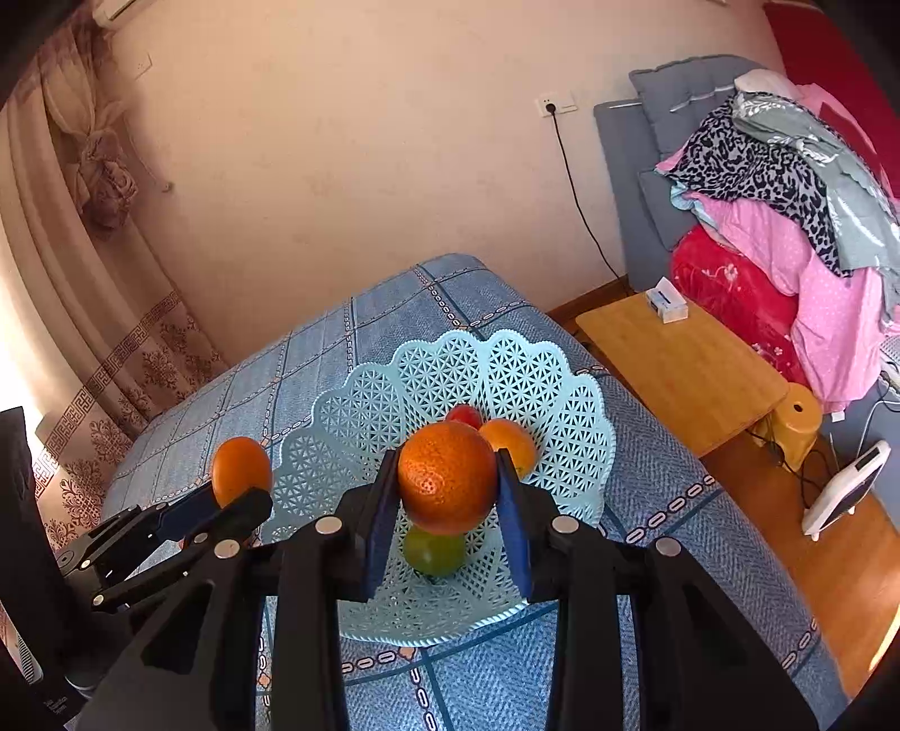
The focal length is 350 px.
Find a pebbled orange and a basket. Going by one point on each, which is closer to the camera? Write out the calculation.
Pebbled orange: at (445, 468), depth ≈ 10.1 cm
Basket: at (507, 377), depth ≈ 24.8 cm
Comparison: 10.1 < 24.8
Closer: pebbled orange
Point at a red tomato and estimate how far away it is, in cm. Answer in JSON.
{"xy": [460, 412], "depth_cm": 24.5}
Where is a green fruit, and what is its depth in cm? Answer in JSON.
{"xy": [429, 554], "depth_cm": 16.4}
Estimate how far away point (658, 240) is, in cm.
111.6
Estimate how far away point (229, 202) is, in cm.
89.3
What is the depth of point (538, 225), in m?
1.233
